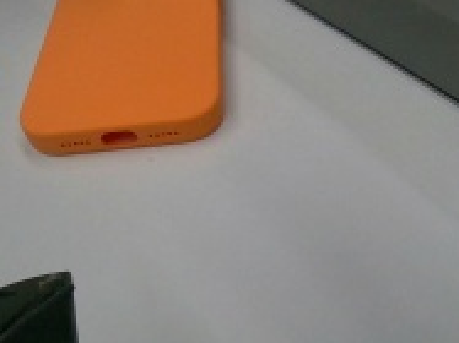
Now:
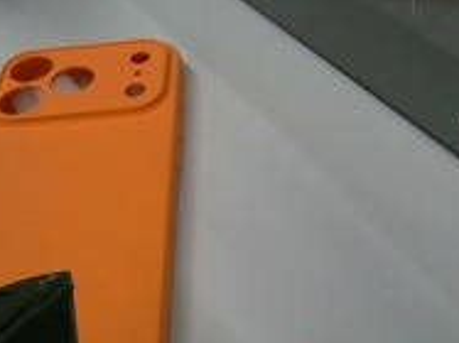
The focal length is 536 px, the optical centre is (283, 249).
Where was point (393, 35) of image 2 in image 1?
[410, 12]
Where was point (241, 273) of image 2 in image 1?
[275, 222]
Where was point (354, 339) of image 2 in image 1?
[389, 278]
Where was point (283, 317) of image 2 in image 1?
[318, 260]
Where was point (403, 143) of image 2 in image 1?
[425, 105]
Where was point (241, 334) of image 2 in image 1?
[278, 276]
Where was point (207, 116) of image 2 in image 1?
[233, 85]
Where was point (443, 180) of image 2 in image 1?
out of view
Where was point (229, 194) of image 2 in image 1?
[259, 153]
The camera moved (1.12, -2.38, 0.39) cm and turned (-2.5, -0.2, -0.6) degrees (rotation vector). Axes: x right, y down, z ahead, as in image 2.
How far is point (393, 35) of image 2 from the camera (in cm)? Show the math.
Match in image 1: (410, 12)
Lens distortion: small
With the camera's turn undone = (410, 12) rotated by (2.5, 0.2, 0.6) degrees = (417, -15)
Parallax in y = -15 − 35 = -50 px
Pixels from centre = -15 − 249 = -264 px
Depth = (focal length × move down − pixels from centre × move ahead) / parallax = (536 × (-2.38) − (-264) × 0.39) / (-50) = (-1275.68 − (-102.96)) / (-50) = -1172.72 / (-50) = 23.5 cm
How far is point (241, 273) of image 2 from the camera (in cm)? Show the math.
Match in image 1: (275, 222)
Lens distortion: small
With the camera's turn undone = (275, 222) rotated by (2.5, 0.2, 0.6) degrees = (277, 198)
Parallax in y = 198 − 273 = -75 px
Pixels from centre = 198 − 249 = -51 px
Depth = (focal length × move down − pixels from centre × move ahead) / parallax = (536 × (-2.38) − (-51) × 0.39) / (-75) = (-1275.68 − (-19.89)) / (-75) = -1255.79 / (-75) = 16.7 cm
